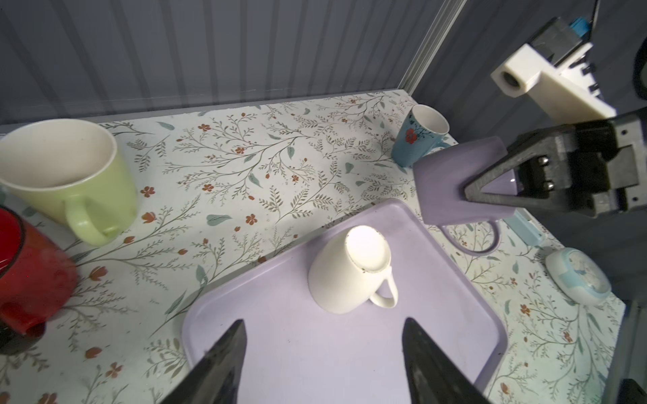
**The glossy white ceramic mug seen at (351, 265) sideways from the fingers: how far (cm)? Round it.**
3 right

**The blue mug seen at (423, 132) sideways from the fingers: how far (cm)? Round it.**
19 right

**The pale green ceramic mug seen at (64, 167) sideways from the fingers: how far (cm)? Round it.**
27 left

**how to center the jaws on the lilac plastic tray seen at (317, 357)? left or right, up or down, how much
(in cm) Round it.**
0 left / 18 down

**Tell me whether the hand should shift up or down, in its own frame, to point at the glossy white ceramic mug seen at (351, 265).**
down

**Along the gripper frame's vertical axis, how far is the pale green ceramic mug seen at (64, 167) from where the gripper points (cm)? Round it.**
1 up

